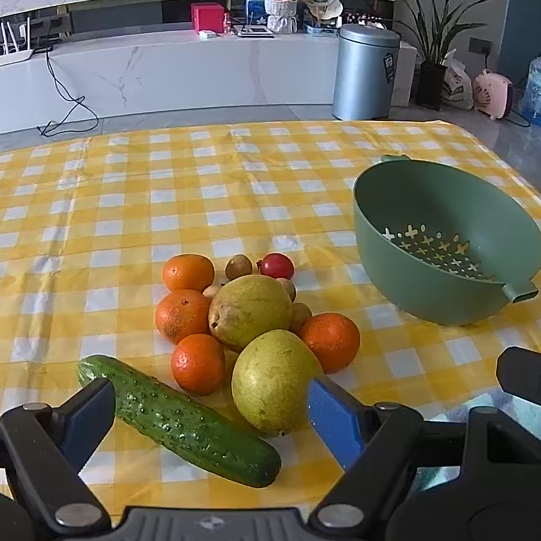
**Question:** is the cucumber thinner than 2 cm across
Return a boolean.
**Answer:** false

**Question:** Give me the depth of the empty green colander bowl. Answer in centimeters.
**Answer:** 45.6 cm

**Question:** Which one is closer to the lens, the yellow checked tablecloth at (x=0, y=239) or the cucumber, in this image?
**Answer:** the cucumber

